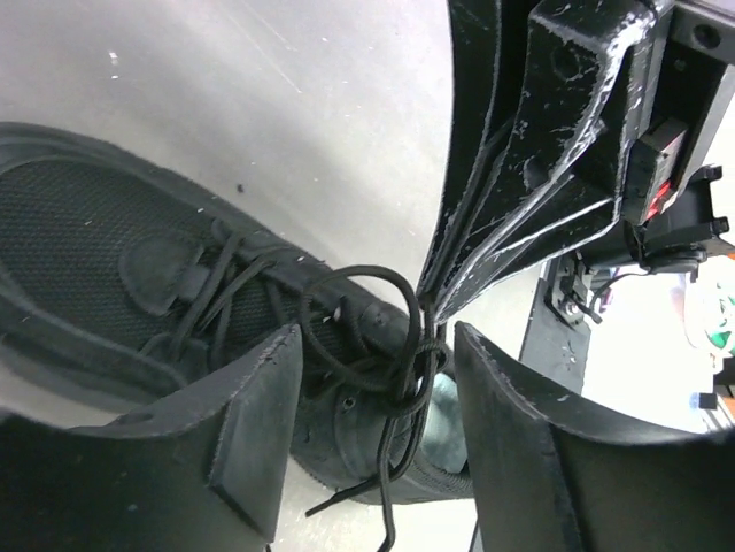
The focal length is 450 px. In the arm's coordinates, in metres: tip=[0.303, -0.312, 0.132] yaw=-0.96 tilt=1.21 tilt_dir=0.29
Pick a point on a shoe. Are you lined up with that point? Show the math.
Shoe: pixel (139, 278)
Where the gripper would land, going straight down: (348, 337)
Error right in the picture ≈ -0.066 m
Error up in the picture ≈ 0.016 m
Picture right, in the arm's axes = (cos(yaw), sin(yaw)) = (cos(-0.96), sin(-0.96)) = (0.574, -0.819)
Picture up, in the arm's axes = (-sin(yaw), cos(yaw)) = (0.819, 0.574)
Move = error right × picture right + error up × picture up = -0.066 × (0.574, -0.819) + 0.016 × (0.819, 0.574) = (-0.025, 0.063) m
Goal = tip + move = (0.303, -0.312) + (-0.025, 0.063) = (0.278, -0.249) m
Distance to move = √((-0.025)² + 0.063²) = 0.068 m
Lined up (within 0.02 m)? 0.068 ≥ 0.02, so no
